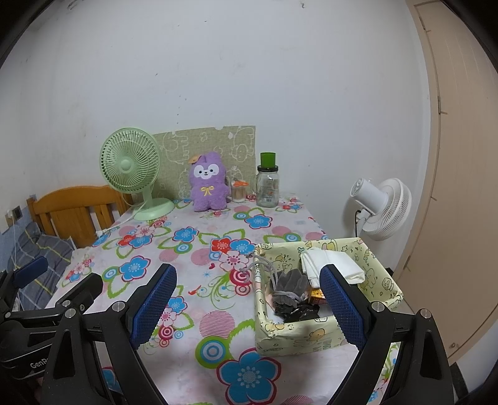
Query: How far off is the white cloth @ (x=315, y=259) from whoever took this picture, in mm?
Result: Estimated at 258 mm.
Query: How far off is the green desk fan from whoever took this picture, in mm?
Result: Estimated at 479 mm.
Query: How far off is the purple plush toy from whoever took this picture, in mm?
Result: Estimated at 641 mm.
